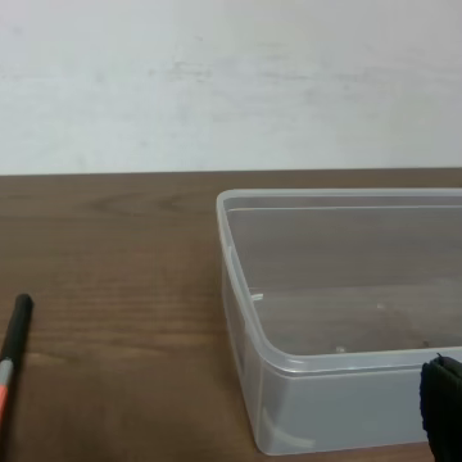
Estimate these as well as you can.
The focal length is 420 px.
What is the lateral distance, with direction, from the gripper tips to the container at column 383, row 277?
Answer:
Best guess: 16.3 cm to the right.
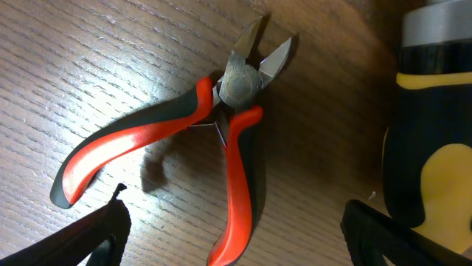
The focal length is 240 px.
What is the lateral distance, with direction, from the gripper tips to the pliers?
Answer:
Best guess: 2.7 cm to the left.
